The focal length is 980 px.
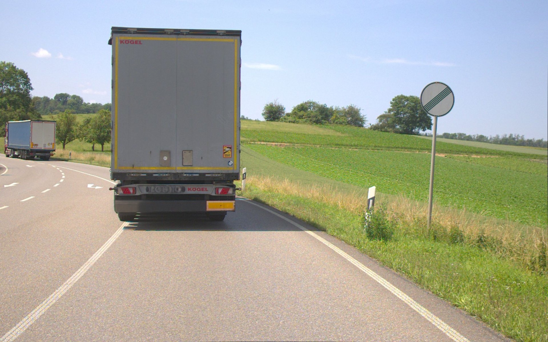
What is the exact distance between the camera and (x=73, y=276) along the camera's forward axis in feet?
39.7

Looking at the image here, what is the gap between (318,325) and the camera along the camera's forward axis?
8800 millimetres

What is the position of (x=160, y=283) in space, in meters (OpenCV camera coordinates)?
(-1.33, 1.37, 11.63)

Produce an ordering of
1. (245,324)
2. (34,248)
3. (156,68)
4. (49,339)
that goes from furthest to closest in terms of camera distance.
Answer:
(156,68), (34,248), (245,324), (49,339)

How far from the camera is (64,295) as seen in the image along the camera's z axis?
10.5 m

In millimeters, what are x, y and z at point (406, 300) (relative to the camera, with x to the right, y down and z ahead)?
(1429, 1416, 10450)

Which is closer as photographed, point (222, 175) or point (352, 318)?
point (352, 318)

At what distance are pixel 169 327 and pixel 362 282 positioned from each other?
12.7 ft

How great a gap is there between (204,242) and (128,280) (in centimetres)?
506

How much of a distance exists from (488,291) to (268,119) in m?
8.85

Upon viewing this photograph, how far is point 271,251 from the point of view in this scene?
15471mm

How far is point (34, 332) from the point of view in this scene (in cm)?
828

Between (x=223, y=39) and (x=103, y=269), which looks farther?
(x=223, y=39)

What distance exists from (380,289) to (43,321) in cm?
408

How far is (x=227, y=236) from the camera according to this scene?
18287mm

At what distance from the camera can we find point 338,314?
946cm

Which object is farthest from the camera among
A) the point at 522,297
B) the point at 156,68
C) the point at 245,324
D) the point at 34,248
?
the point at 156,68

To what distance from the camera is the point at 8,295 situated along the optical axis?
10.4 meters

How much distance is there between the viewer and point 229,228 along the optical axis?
19.8 meters

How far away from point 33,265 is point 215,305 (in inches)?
161

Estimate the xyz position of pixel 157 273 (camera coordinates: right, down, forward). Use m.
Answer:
(-1.46, 1.34, 12.50)

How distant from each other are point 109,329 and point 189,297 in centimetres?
205

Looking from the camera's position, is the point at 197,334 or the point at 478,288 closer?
the point at 197,334
